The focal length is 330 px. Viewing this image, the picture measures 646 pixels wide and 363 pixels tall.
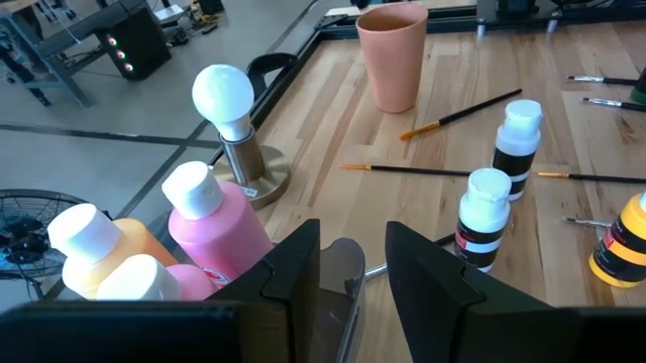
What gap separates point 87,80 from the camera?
329.4cm

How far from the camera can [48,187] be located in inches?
82.08

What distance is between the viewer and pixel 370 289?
0.289 metres

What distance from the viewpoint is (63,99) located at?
3.089 m

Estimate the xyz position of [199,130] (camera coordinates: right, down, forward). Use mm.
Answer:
(-845, -362, 2192)

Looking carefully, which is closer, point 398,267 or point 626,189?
point 398,267

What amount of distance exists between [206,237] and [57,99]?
3957 millimetres

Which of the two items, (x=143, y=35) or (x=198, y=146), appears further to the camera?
(x=143, y=35)

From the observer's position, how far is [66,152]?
2364 millimetres

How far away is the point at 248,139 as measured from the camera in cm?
35.4

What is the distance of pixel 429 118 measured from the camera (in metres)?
0.442

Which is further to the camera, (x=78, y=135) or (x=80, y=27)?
(x=80, y=27)

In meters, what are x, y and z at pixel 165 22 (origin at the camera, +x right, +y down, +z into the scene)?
(-1.752, -1.772, 3.546)

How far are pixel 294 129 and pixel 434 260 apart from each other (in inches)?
16.95

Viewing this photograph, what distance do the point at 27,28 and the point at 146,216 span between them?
2.065m

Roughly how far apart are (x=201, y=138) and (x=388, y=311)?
2.080m

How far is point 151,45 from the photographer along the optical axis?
121.68 inches

